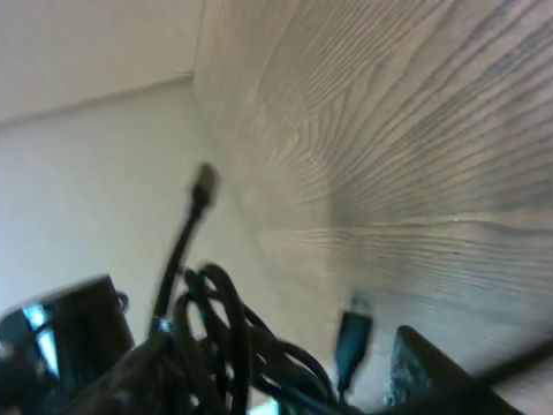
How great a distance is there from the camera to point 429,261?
29.6 cm

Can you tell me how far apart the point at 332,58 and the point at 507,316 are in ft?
0.781

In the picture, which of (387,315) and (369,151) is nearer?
(369,151)

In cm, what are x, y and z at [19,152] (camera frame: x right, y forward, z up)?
(-55.2, 82.7, 11.8)

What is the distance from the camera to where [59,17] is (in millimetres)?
559

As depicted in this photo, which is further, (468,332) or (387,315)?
(387,315)

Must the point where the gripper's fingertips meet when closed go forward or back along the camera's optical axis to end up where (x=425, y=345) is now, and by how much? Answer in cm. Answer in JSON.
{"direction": "back", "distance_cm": 1.7}

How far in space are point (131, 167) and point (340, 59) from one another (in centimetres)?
69.0

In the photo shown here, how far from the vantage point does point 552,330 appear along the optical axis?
21.1 centimetres

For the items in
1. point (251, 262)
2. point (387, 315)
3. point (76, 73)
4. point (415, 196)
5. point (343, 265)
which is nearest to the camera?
point (415, 196)

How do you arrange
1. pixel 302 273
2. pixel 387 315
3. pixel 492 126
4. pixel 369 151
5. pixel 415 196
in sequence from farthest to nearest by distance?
pixel 302 273, pixel 387 315, pixel 369 151, pixel 415 196, pixel 492 126

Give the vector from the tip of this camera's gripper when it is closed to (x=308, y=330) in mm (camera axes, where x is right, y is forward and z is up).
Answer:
(61, 664, -215)

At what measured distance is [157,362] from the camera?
0.073m

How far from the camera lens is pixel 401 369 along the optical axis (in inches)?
3.40

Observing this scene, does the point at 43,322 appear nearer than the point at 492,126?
No

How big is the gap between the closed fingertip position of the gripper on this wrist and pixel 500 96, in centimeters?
17.1

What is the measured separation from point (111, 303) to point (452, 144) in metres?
0.254

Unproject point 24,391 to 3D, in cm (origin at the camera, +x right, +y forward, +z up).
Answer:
(-11.7, 18.1, -8.6)

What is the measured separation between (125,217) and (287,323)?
0.454 metres

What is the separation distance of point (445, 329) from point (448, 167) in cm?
15.2

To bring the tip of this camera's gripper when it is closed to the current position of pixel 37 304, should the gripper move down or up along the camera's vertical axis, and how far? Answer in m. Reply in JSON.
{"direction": "down", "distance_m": 0.028}

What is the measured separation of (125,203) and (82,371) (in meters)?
0.673

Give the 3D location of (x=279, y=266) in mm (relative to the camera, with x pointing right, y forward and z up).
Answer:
(7, 766, -121)

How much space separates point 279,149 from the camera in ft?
1.682

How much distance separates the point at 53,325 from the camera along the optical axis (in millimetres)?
243

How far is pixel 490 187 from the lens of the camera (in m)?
0.214

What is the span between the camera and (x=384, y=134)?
0.945ft
